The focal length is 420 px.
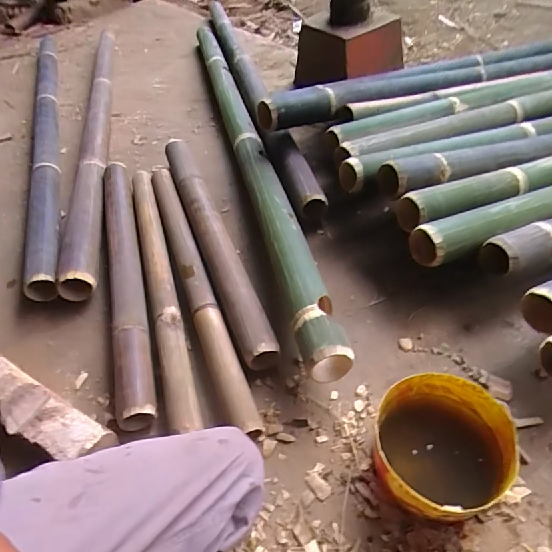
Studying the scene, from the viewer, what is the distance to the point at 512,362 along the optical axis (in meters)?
0.602

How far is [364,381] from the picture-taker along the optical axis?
2.014 ft

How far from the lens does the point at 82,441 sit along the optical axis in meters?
0.564

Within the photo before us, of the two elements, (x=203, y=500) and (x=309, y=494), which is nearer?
(x=203, y=500)

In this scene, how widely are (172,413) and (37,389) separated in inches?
8.76

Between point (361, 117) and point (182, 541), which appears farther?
point (361, 117)

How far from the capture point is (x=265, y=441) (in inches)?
22.75

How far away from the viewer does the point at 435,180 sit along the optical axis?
2.170 ft

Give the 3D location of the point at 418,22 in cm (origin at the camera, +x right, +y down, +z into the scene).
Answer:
(47.9, -85.4, 140.0)

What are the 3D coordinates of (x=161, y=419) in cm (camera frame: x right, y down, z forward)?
(-17.2, 21.7, 62.7)

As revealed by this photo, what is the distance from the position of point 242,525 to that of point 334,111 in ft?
2.378

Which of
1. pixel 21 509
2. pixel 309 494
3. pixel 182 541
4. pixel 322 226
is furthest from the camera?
pixel 322 226

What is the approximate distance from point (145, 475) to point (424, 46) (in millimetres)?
1519

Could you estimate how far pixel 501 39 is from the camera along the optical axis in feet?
4.380

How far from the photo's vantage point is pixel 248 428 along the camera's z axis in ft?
1.812

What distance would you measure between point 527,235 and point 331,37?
0.591 metres

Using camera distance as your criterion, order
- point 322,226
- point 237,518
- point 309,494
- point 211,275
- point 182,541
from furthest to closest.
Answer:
point 322,226 → point 211,275 → point 309,494 → point 237,518 → point 182,541

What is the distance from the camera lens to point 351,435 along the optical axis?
0.569 metres

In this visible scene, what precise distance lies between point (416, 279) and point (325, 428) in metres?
0.298

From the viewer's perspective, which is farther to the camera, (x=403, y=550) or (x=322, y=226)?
(x=322, y=226)

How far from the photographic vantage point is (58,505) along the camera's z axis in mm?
383

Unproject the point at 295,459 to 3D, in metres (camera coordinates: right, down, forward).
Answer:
(0.027, 0.247, 0.561)

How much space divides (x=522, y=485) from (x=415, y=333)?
0.235m
